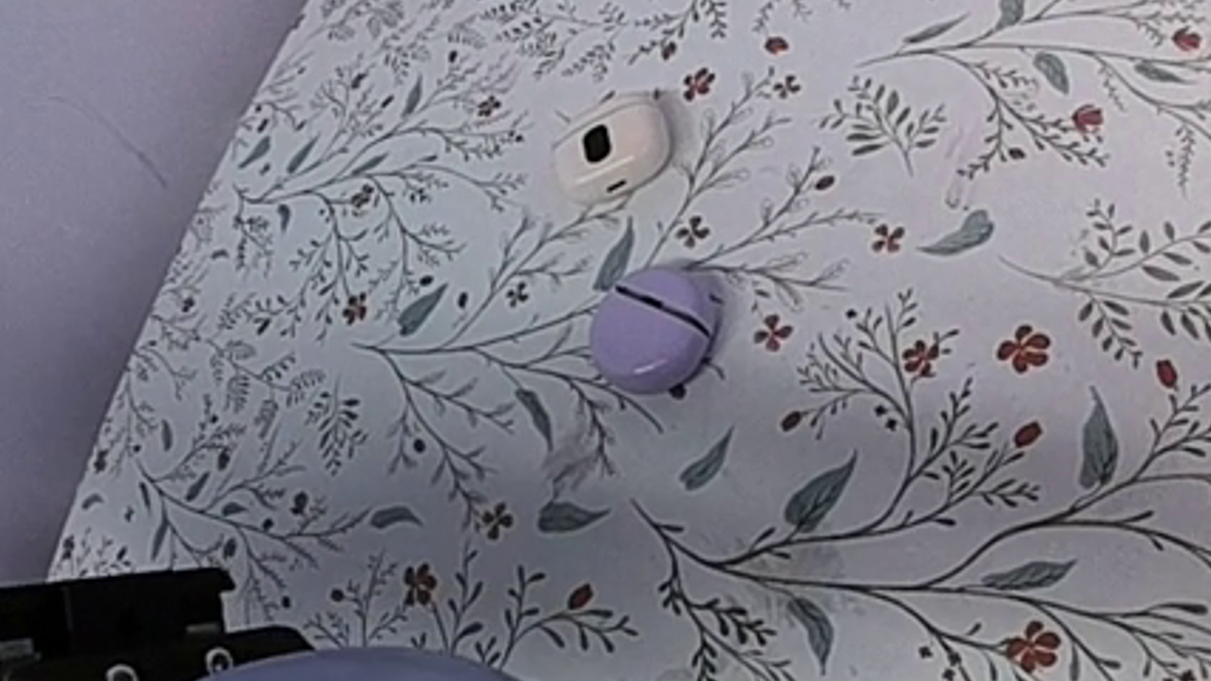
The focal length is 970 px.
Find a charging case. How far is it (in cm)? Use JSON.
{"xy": [614, 148], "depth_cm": 39.1}
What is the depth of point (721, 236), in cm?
37.4
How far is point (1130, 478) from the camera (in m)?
0.260
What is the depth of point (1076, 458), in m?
0.272
